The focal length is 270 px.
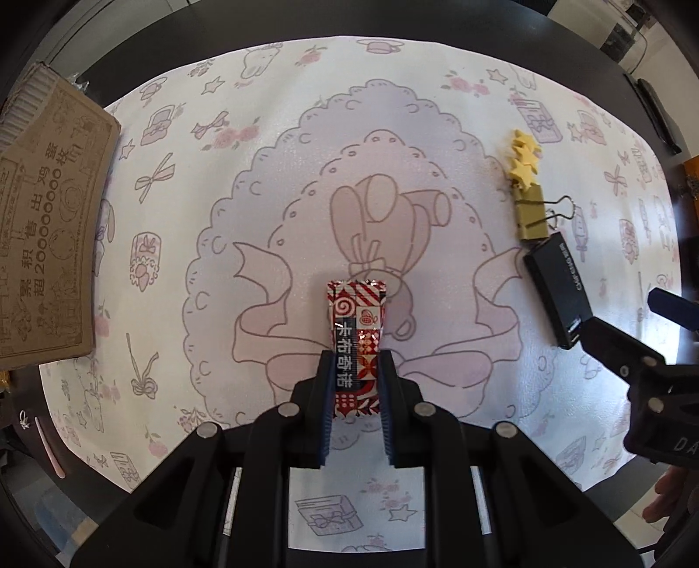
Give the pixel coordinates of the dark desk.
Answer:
(393, 26)

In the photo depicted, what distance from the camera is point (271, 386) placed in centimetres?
13.1

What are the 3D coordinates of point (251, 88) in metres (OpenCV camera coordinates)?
(-0.069, -0.135, 0.140)

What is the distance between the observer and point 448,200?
0.134 m

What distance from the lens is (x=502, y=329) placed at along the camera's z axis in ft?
0.429

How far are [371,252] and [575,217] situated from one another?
14.8cm

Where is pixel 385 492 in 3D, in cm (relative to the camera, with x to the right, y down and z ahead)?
(2.1, 12.8, 12.7)

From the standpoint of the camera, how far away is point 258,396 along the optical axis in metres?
0.131

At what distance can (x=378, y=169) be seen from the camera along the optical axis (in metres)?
0.136

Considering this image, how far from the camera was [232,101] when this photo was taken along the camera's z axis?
5.51 inches

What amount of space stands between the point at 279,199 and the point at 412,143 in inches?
3.21

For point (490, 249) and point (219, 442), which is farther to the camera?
point (490, 249)

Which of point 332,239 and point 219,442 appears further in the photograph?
point 332,239

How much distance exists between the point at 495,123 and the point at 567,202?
7.4 centimetres

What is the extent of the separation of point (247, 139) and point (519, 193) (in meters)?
0.167

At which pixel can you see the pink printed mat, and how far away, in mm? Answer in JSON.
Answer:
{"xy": [437, 109], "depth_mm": 137}

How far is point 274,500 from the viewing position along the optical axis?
42 mm

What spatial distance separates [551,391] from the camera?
0.128 metres

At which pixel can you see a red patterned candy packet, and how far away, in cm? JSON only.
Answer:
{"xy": [356, 344], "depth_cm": 11.6}

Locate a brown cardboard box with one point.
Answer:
(47, 217)
